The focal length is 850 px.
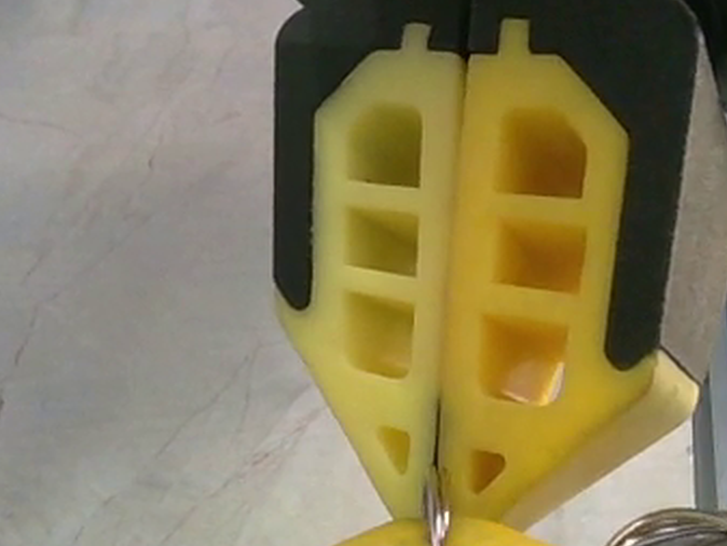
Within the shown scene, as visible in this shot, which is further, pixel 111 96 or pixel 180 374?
pixel 111 96

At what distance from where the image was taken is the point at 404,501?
0.11 metres

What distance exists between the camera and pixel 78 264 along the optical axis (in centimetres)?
34.7

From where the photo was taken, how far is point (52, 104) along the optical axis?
42.8cm

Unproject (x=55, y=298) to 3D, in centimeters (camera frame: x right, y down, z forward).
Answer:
(-11.7, 1.0, 33.4)

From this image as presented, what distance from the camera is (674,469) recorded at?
0.28m

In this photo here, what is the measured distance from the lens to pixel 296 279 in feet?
0.36

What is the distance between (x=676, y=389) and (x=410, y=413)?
0.104 feet

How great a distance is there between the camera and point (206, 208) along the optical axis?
0.38m

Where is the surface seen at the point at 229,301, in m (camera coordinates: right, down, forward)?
(-0.051, 0.011, 0.335)

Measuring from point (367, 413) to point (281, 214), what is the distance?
0.03m

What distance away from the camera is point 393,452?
107mm

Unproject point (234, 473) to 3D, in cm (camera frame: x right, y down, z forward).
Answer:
(-4.1, 6.5, 28.1)

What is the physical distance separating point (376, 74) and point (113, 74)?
0.38 metres

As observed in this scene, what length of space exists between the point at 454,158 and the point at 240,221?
0.911 ft

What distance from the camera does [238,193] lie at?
38.2 cm

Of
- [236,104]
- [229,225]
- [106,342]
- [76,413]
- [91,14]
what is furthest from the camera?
[91,14]

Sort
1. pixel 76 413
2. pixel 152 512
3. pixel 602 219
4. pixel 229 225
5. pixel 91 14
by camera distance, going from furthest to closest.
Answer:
pixel 91 14 → pixel 229 225 → pixel 76 413 → pixel 152 512 → pixel 602 219

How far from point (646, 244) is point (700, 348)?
2.1 centimetres

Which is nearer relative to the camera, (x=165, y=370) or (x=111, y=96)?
(x=165, y=370)

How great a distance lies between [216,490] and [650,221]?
217mm

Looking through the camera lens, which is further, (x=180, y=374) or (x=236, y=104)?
(x=236, y=104)

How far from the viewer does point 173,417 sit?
0.30 m
